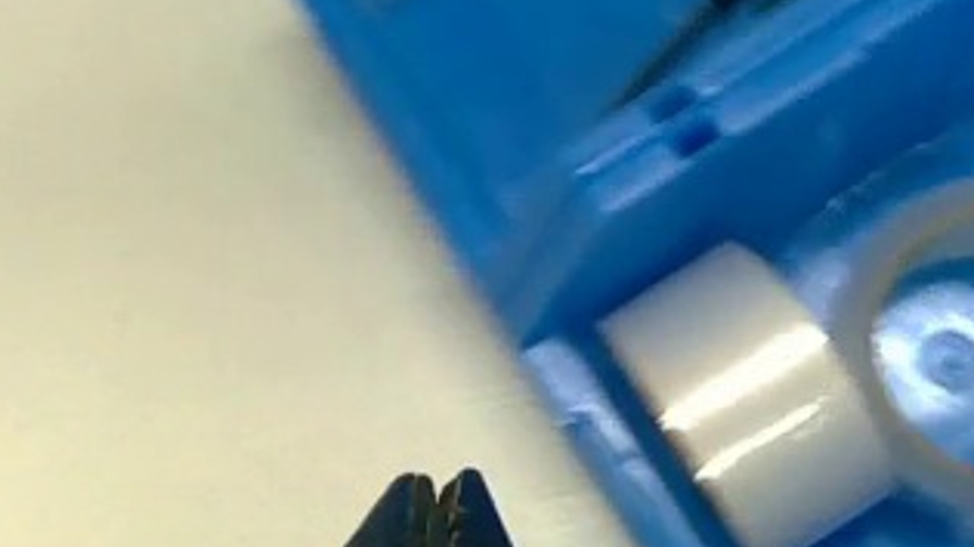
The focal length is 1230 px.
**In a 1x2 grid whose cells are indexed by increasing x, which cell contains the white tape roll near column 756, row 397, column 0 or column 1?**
Column 1.

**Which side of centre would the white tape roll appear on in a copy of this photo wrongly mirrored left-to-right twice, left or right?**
Right.

